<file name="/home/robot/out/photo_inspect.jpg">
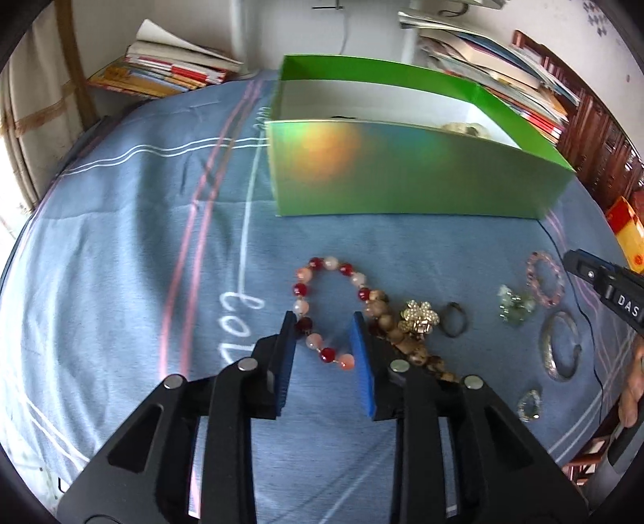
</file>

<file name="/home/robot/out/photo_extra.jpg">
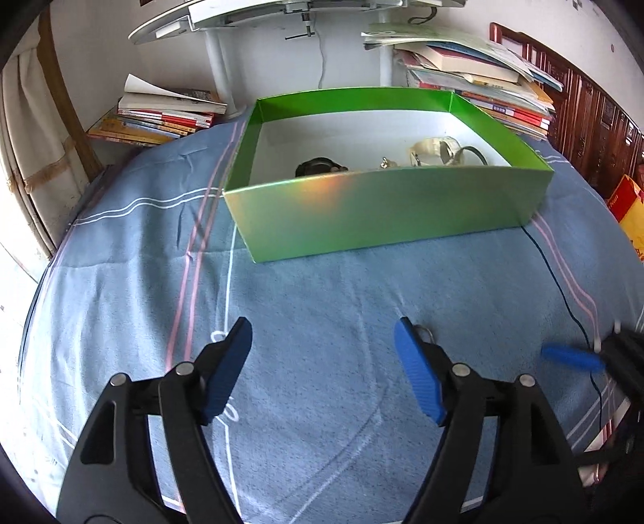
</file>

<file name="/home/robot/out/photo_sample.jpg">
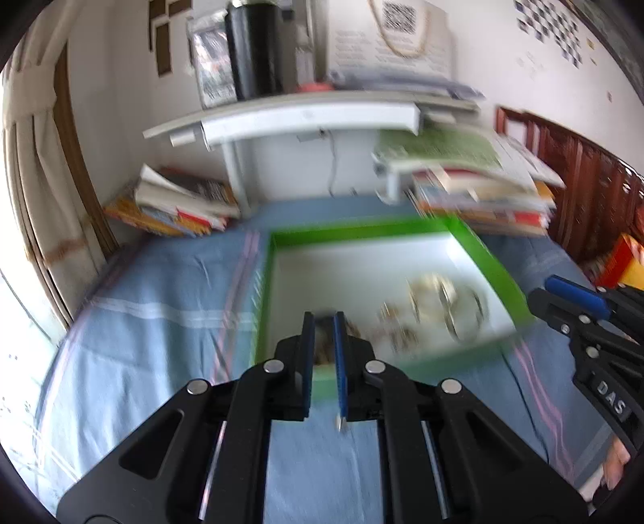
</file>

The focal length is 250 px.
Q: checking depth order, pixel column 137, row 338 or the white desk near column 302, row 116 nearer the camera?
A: white desk near column 302, row 116
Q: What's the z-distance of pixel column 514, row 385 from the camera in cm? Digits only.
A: 18.7
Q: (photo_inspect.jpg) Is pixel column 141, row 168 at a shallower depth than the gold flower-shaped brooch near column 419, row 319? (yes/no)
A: no
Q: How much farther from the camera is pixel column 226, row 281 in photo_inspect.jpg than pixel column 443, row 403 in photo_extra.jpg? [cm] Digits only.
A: 8.2
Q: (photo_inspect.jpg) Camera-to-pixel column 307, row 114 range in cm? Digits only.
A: 28.4
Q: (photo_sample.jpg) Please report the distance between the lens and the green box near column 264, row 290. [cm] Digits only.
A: 24.8
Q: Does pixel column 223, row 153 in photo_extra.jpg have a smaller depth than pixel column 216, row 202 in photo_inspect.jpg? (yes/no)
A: no
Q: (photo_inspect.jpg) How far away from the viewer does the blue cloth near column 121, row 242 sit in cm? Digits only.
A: 15.3
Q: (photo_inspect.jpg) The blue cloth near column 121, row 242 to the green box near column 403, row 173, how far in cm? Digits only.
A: 21.8
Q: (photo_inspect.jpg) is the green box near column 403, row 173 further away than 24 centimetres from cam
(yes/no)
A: no
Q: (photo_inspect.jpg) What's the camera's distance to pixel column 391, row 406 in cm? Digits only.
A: 6.4
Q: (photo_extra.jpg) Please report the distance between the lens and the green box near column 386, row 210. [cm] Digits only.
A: 16.3
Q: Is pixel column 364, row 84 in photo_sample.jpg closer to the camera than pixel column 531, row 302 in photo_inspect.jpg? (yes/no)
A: no
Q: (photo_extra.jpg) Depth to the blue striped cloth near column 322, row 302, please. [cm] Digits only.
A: 17.2
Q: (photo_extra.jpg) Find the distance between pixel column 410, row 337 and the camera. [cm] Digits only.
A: 9.7
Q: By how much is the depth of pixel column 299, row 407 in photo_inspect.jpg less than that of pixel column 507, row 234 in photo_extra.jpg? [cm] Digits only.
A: 8.7
